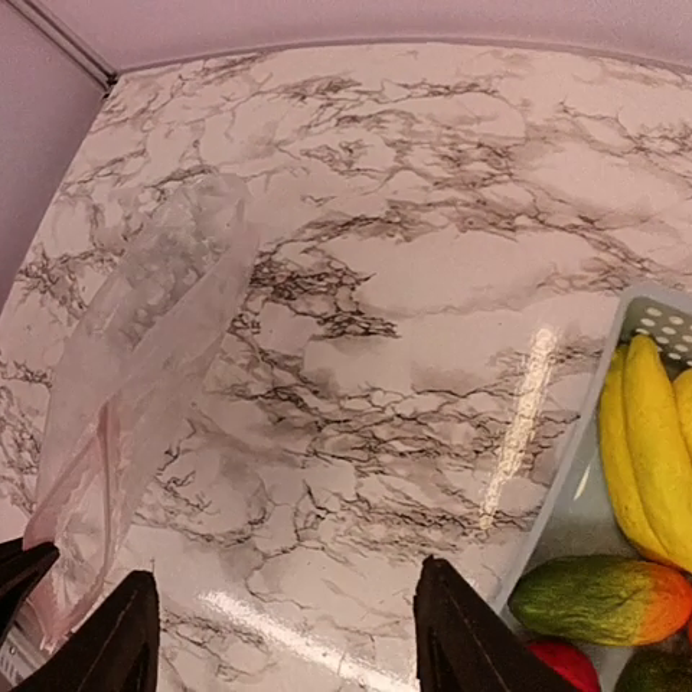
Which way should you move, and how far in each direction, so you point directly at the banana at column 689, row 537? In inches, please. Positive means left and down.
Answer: (-8.7, 3.5)
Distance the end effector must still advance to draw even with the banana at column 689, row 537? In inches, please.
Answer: 2.4
